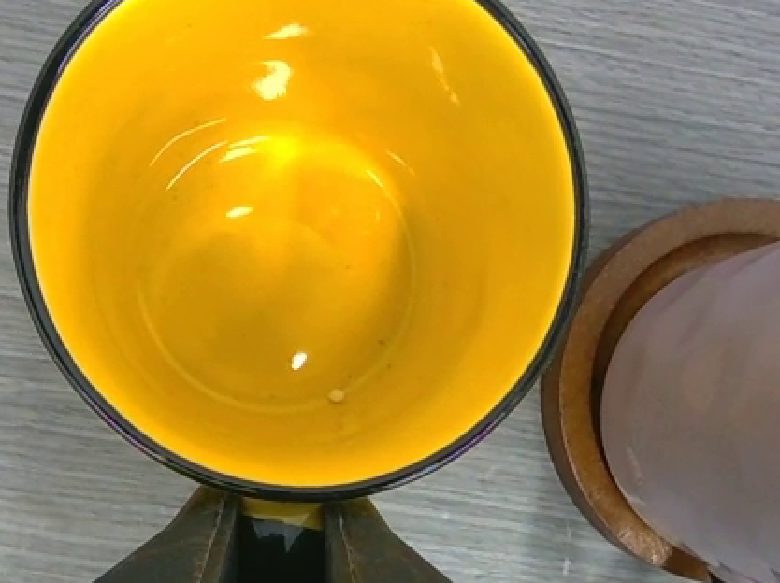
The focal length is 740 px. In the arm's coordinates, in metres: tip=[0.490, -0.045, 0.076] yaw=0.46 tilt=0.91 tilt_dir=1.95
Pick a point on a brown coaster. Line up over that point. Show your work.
Brown coaster: at (704, 234)
Going straight down, the gripper lands at: (275, 484)
Offset right in the image ≈ 0.121 m
Offset up in the image ≈ 0.065 m
Image right, in the arm's axes = (cos(yaw), sin(yaw)) = (cos(0.46), sin(0.46)) = (0.896, 0.444)
Image up, in the arm's axes = (-sin(yaw), cos(yaw)) = (-0.444, 0.896)
Move = offset right × image right + offset up × image up = 0.121 × (0.896, 0.444) + 0.065 × (-0.444, 0.896) = (0.080, 0.112) m
Target = tip + move = (0.490, -0.045) + (0.080, 0.112) = (0.570, 0.067) m
Distance to move = √(0.080² + 0.112²) = 0.138 m
Lined up before the move (within 0.02 m)? 0.138 ≥ 0.02, so no
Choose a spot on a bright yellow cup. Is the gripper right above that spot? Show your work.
Bright yellow cup: at (300, 178)
Going straight down, the gripper lands at: (275, 484)
Offset right in the image ≈ 0.005 m
Offset up in the image ≈ 0.064 m
Image right, in the arm's axes = (cos(yaw), sin(yaw)) = (cos(0.46), sin(0.46)) = (0.896, 0.444)
Image up, in the arm's axes = (-sin(yaw), cos(yaw)) = (-0.444, 0.896)
Move = offset right × image right + offset up × image up = 0.005 × (0.896, 0.444) + 0.064 × (-0.444, 0.896) = (-0.024, 0.060) m
Target = tip + move = (0.490, -0.045) + (-0.024, 0.060) = (0.466, 0.015) m
Distance to move = √((-0.024)² + 0.060²) = 0.065 m
Lined up (within 0.02 m)? 0.065 ≥ 0.02, so no
